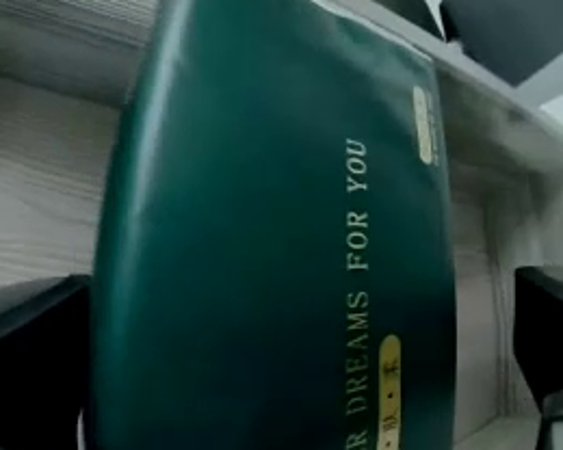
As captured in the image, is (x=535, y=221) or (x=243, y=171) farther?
(x=535, y=221)

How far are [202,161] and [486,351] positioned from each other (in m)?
0.33

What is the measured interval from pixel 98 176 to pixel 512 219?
0.35 metres

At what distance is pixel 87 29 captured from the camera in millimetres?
109

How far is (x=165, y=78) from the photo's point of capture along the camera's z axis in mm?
74

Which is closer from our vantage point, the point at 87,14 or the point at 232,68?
the point at 232,68

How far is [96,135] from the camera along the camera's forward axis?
6.63 inches

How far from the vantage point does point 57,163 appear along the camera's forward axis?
15.9 cm

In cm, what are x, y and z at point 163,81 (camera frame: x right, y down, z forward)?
(-3.0, -3.4, 7.4)

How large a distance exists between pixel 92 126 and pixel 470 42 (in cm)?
80.2

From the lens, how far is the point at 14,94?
147mm

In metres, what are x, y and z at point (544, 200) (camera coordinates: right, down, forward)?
(0.257, -0.009, 0.271)

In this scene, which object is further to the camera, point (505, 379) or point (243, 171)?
point (505, 379)

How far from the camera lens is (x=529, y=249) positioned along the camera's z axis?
0.932 feet

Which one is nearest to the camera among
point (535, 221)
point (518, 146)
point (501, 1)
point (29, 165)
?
point (29, 165)

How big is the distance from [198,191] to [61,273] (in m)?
0.13

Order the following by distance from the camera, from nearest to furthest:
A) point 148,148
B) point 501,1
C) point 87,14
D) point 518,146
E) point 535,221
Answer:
point 148,148 < point 87,14 < point 518,146 < point 535,221 < point 501,1

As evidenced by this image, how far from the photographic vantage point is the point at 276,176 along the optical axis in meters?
0.08

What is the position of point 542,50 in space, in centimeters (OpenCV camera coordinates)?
(51.4, -30.5, 46.0)

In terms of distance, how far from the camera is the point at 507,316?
0.29 m

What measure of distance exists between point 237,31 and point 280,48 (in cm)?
1.3

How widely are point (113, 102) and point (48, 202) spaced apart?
64mm

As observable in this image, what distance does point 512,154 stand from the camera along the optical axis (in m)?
0.22
